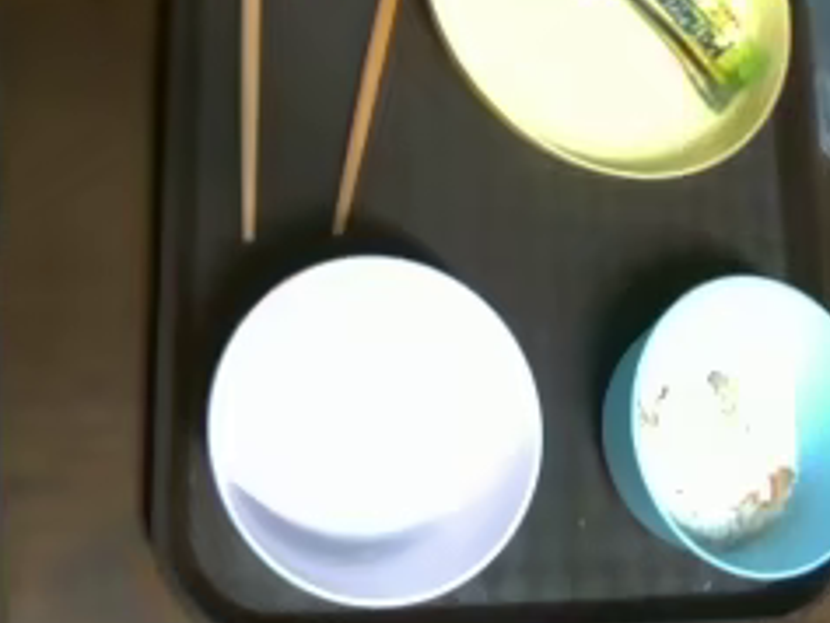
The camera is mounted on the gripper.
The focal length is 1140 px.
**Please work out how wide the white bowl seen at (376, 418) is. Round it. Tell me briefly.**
Around 0.12 m across.

